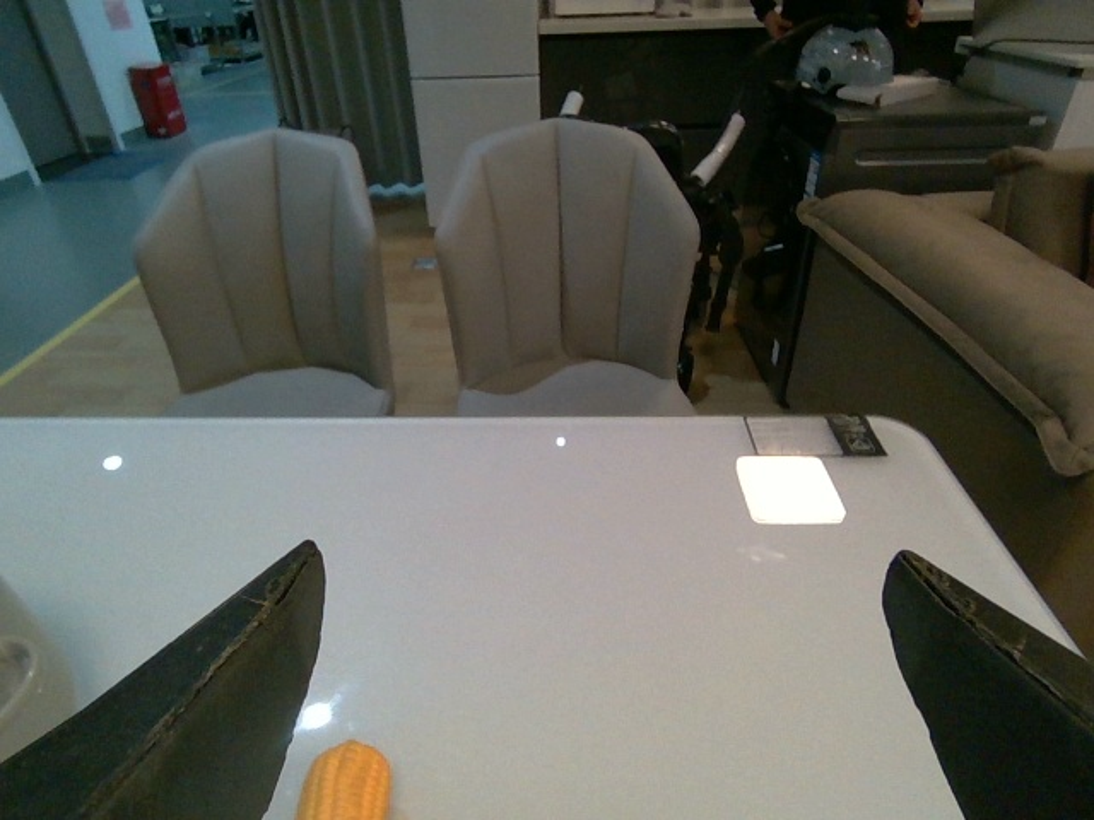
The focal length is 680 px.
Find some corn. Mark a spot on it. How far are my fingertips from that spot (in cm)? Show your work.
Where the fingertips would meet: at (600, 570), depth ≈ 10.0 cm
Corn: at (346, 784), depth ≈ 36.1 cm
Ahead = object depth − fingertip depth = 36.1 − 10.0 = 26.1 cm
Right of the fingertips ≈ -11.6 cm
Down from the fingertips ≈ 17.4 cm
Distance = √(ahead² + right² + down²) = √(26.1² + (-11.6)² + 17.4²) = 33.4 cm
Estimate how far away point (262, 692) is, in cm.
8.1
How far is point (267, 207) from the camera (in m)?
1.193
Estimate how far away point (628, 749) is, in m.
0.450
